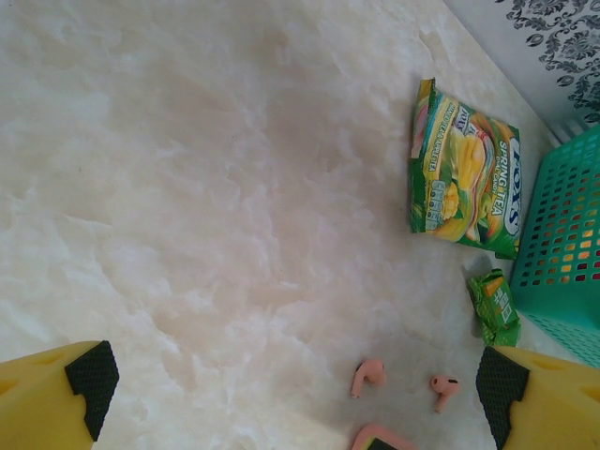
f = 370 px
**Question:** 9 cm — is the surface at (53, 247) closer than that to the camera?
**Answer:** no

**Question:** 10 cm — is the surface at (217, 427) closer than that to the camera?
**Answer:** no

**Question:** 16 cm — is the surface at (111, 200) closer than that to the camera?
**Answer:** no

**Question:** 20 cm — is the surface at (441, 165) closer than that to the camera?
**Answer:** no

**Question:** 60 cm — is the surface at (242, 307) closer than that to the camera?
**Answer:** yes

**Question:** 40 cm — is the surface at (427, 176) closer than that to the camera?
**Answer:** yes

